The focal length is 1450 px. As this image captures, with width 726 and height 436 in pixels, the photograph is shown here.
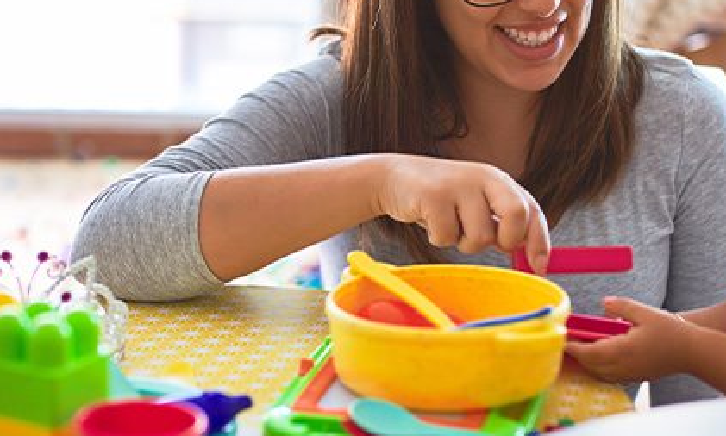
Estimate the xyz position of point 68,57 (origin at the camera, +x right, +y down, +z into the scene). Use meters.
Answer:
(-0.80, -0.44, 3.93)

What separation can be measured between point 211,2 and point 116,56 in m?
0.30

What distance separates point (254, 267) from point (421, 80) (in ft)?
0.92

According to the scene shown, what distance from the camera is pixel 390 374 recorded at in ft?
2.69

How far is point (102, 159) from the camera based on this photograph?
3.81 meters

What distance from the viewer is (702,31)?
106 inches

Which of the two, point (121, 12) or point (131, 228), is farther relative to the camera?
point (121, 12)

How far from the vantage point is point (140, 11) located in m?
3.91

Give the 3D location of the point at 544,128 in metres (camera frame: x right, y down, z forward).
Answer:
(0.16, -0.08, 1.27)

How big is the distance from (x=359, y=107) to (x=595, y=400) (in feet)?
1.51

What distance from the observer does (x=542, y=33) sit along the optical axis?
1182 millimetres

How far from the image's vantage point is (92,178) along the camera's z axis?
3578 millimetres

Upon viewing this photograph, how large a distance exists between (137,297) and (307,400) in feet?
0.95

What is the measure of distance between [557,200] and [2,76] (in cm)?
296

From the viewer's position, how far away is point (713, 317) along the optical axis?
43.1 inches

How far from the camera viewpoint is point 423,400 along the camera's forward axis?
2.68 feet

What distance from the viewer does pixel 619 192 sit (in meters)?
1.25

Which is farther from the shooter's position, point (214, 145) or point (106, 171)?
point (106, 171)

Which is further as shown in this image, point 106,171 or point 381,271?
point 106,171

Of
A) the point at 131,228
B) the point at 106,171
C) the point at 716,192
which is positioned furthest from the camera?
the point at 106,171

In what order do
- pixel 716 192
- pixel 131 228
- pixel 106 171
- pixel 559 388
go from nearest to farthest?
pixel 559 388 → pixel 131 228 → pixel 716 192 → pixel 106 171

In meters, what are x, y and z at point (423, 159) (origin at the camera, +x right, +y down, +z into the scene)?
(0.04, -0.04, 0.98)

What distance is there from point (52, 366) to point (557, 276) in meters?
0.62
